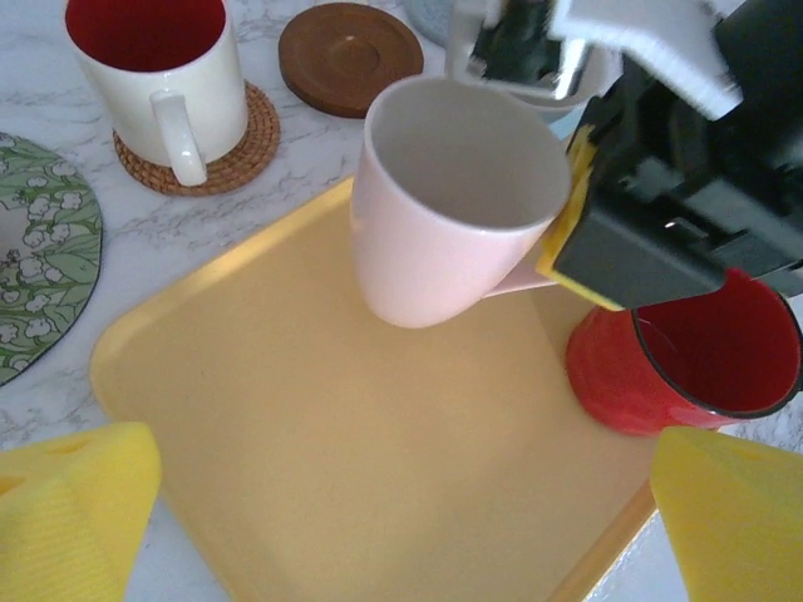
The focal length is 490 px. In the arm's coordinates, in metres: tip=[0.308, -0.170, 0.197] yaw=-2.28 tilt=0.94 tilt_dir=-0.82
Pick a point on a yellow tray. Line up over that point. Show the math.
Yellow tray: pixel (314, 439)
Going straight down, the gripper lands at: (352, 491)
Gap right in the picture ≈ -0.022 m
Gap up in the picture ≈ 0.026 m
Picture right, in the arm's axes = (cos(yaw), sin(yaw)) = (cos(-2.28), sin(-2.28)) = (-0.651, -0.759)
Picture up, in the arm's axes = (-sin(yaw), cos(yaw)) = (0.759, -0.651)
Move = gap right * picture right + gap up * picture up = -0.022 * (-0.651, -0.759) + 0.026 * (0.759, -0.651) = (0.034, 0.000) m
New position = tip + move = (0.308, -0.170) + (0.034, 0.000) = (0.342, -0.170) m
Distance to move = sqrt(0.034^2 + 0.000^2) = 0.034 m
Lined up already (within 0.02 m)? 0.034 >= 0.02, so no
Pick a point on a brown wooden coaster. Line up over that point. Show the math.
Brown wooden coaster: pixel (349, 57)
Going straight down, the gripper lands at: (352, 491)
Gap right in the picture ≈ -0.019 m
Gap up in the picture ≈ 0.306 m
Picture right, in the arm's axes = (cos(yaw), sin(yaw)) = (cos(-2.28), sin(-2.28)) = (-0.651, -0.759)
Picture up, in the arm's axes = (-sin(yaw), cos(yaw)) = (0.759, -0.651)
Move = gap right * picture right + gap up * picture up = -0.019 * (-0.651, -0.759) + 0.306 * (0.759, -0.651) = (0.245, -0.185) m
New position = tip + move = (0.308, -0.170) + (0.245, -0.185) = (0.553, -0.355) m
Distance to move = sqrt(0.245^2 + (-0.185)^2) = 0.307 m
Lined up already (within 0.02 m)? 0.307 >= 0.02, so no
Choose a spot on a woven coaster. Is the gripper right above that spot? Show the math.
Woven coaster: pixel (245, 144)
Going straight down, the gripper lands at: (352, 491)
Gap right in the picture ≈ -0.084 m
Gap up in the picture ≈ 0.216 m
Picture right, in the arm's axes = (cos(yaw), sin(yaw)) = (cos(-2.28), sin(-2.28)) = (-0.651, -0.759)
Picture up, in the arm's axes = (-sin(yaw), cos(yaw)) = (0.759, -0.651)
Move = gap right * picture right + gap up * picture up = -0.084 * (-0.651, -0.759) + 0.216 * (0.759, -0.651) = (0.219, -0.077) m
New position = tip + move = (0.308, -0.170) + (0.219, -0.077) = (0.527, -0.247) m
Distance to move = sqrt(0.219^2 + (-0.077)^2) = 0.232 m
Lined up (within 0.02 m)? 0.232 >= 0.02, so no
